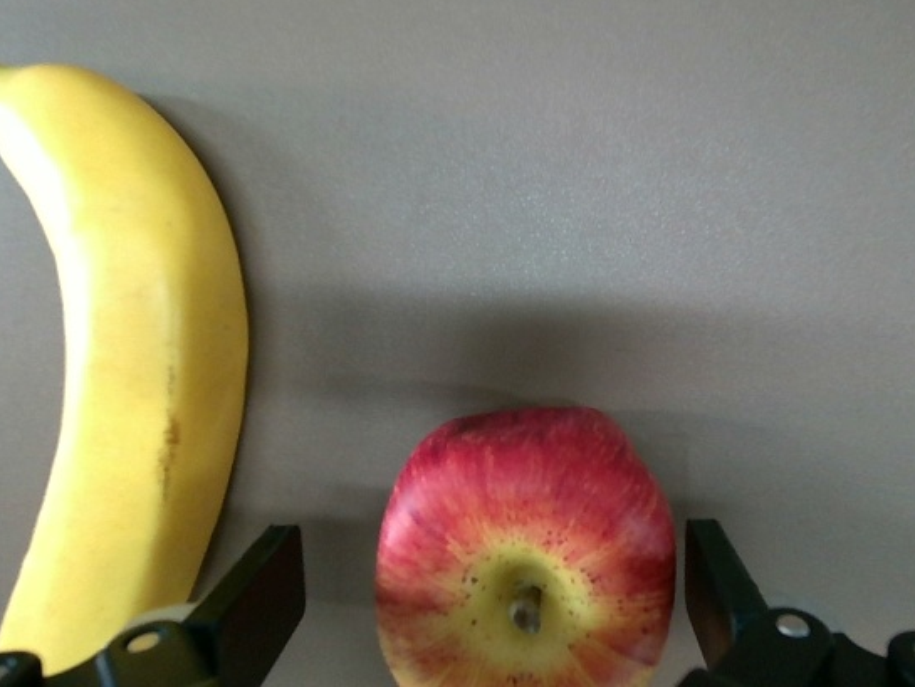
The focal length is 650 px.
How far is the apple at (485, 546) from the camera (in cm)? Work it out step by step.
True size ≈ 6.0 cm
Endpoints: (376, 546), (674, 546)
Size in pixels = 674 - 376 = 298 px
Depth = focal length × true size / size in pixels = 650 × 6.0 / 298 = 13.1 cm
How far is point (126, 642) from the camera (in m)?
0.102
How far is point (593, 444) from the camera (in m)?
0.132
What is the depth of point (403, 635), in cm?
12.5
